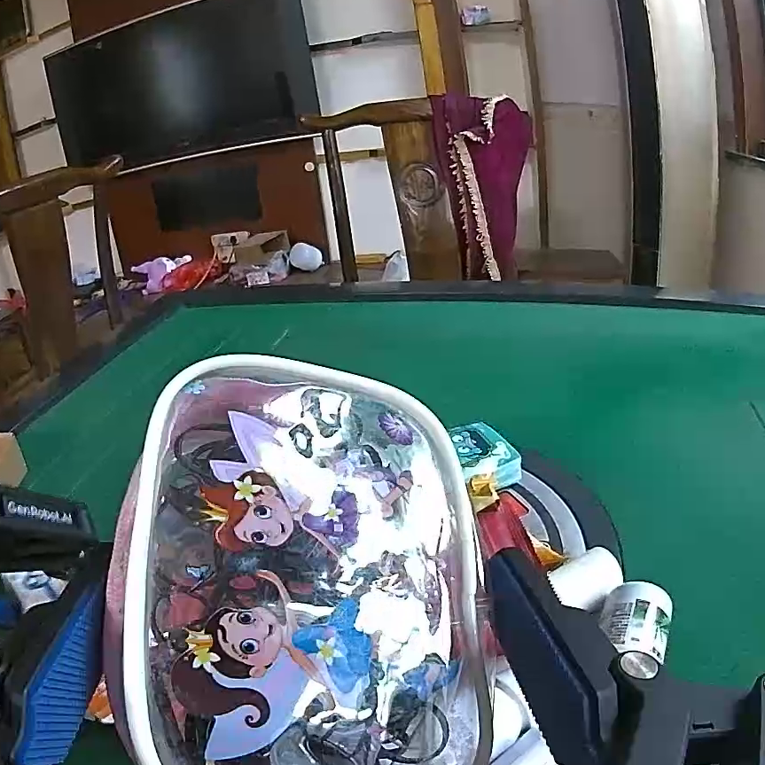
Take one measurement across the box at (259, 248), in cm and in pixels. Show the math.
Actual size: about 25.5 cm
Edges: (232, 258), (288, 239)
Size in the image = sqrt((288 - 232)^2 + (258 - 239)^2) = 59 px
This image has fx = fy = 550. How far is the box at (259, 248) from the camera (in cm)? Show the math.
Distance = focal length * actual size / size in the image = 550 * 25.5 / 59 = 237.7 cm
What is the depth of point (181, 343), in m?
0.631
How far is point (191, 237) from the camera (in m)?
2.410
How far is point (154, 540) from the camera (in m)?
0.097
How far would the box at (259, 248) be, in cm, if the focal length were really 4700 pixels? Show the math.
Distance = focal length * actual size / size in the image = 4700 * 25.5 / 59 = 2031.4 cm
